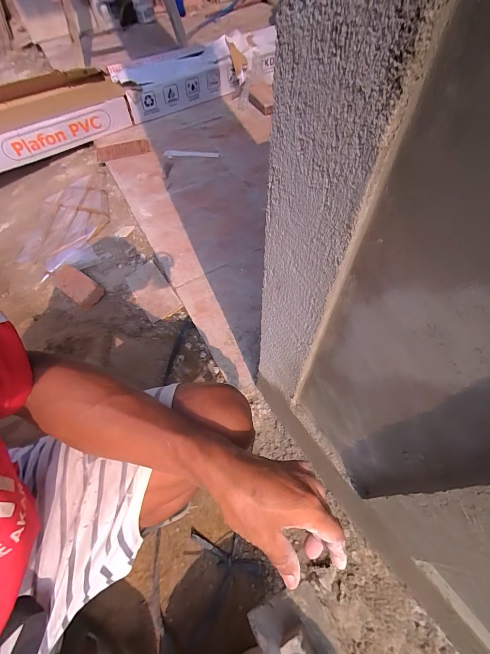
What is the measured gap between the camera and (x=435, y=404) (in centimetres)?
24.8

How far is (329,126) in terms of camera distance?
178mm

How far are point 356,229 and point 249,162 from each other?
3.087ft

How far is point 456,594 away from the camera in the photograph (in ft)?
1.285

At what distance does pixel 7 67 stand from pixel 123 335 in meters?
1.756

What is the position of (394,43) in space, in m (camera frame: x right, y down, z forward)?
(0.065, -0.122, 0.131)

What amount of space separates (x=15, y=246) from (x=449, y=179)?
1270 mm

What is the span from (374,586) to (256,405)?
369mm

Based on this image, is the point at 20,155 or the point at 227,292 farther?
the point at 20,155

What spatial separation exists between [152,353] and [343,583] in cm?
60.1

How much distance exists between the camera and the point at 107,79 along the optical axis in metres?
1.153

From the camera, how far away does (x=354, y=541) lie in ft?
1.820

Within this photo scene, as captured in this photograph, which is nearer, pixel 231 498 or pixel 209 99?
pixel 231 498

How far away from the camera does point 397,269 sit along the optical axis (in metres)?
0.212

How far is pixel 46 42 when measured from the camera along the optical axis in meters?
1.430

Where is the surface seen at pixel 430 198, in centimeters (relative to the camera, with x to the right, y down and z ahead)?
(10.5, -7.3, 17.2)

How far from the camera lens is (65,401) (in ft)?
0.971

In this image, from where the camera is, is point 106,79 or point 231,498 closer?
point 231,498

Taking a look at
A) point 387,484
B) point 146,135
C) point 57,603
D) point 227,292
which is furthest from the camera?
point 146,135

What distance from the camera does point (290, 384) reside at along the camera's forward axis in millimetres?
471

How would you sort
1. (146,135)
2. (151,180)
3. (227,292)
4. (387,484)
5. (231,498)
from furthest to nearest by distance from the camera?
(146,135) > (151,180) > (227,292) > (387,484) > (231,498)

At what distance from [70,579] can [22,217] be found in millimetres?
1240

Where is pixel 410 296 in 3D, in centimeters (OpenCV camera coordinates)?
(11.7, -2.2, 21.3)
